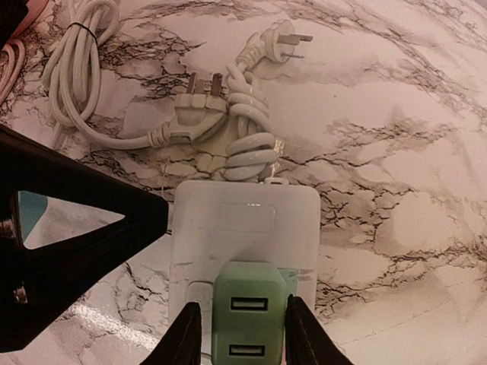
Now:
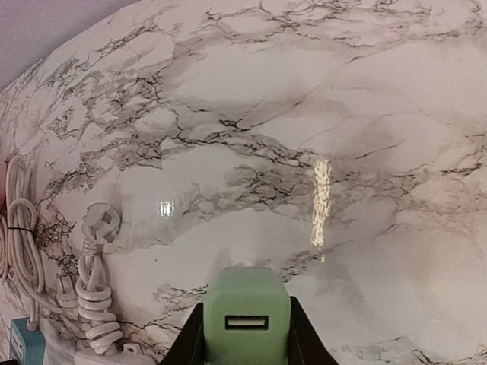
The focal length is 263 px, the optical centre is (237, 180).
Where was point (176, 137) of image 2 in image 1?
[355, 21]
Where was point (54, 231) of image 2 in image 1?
[149, 48]
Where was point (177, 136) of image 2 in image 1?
[356, 20]
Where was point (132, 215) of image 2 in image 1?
[307, 54]
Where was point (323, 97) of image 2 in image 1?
[446, 50]
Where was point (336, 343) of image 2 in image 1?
[462, 194]
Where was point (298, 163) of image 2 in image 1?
[438, 75]
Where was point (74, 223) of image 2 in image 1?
[200, 43]
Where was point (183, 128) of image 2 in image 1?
[360, 18]
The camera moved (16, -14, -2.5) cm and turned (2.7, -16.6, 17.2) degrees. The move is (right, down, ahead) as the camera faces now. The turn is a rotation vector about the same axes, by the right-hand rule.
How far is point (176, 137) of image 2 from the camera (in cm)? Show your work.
Match in image 1: (355, 21)
Lens distortion: too large to triangulate
Depth ≈ 19.5 cm
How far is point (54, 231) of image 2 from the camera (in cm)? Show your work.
Match in image 1: (149, 48)
Lens distortion: too large to triangulate
Depth ≈ 24.0 cm
